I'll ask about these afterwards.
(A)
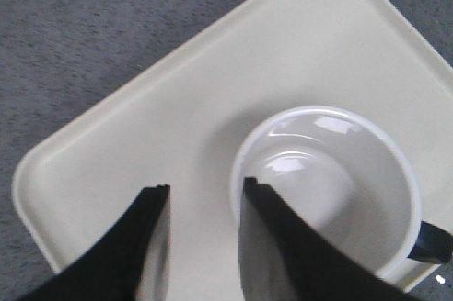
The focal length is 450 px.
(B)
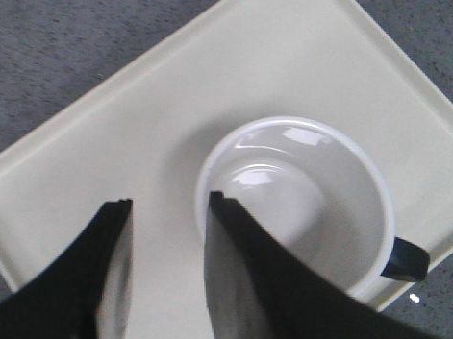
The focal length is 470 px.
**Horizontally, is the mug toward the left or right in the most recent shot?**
right

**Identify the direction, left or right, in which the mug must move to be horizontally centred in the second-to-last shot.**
left

